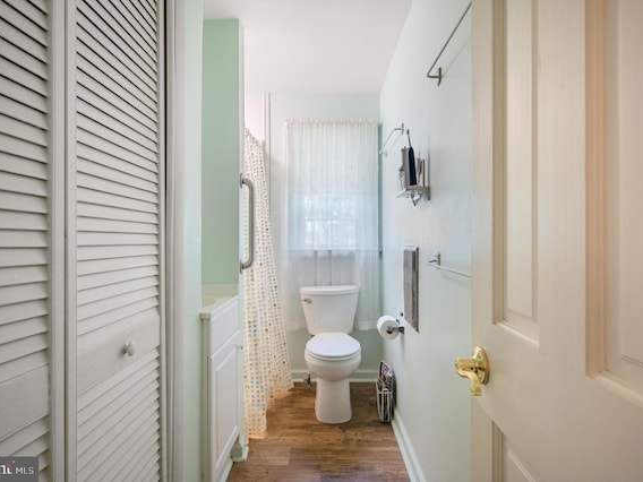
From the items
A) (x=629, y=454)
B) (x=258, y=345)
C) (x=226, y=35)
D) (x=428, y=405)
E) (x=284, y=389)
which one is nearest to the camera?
(x=629, y=454)

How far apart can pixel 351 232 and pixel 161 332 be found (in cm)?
201

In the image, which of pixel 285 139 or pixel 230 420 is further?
pixel 285 139

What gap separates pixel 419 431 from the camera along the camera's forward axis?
162 centimetres

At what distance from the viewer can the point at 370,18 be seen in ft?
6.07

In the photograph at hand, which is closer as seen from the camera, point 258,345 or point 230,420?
point 230,420

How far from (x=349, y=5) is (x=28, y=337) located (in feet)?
6.53

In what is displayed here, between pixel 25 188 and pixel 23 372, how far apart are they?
0.31 meters

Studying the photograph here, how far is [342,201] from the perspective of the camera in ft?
9.26

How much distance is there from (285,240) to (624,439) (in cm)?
260

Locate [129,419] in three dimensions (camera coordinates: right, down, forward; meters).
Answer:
(-0.51, 0.47, 0.85)

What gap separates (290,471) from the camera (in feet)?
5.74

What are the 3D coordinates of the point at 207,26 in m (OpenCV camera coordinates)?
(-0.67, -1.27, 1.89)

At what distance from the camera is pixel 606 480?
0.32 metres

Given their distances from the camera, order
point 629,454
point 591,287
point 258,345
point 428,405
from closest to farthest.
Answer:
point 629,454 < point 591,287 < point 428,405 < point 258,345

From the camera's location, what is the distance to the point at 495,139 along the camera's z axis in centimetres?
58

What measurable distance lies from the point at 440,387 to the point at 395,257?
3.52 feet

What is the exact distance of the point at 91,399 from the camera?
71cm

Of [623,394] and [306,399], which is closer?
[623,394]

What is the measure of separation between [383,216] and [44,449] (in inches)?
98.8

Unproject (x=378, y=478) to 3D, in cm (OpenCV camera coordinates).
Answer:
(31, 126, 170)

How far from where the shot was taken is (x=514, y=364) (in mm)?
516

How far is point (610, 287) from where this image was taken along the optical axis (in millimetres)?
341
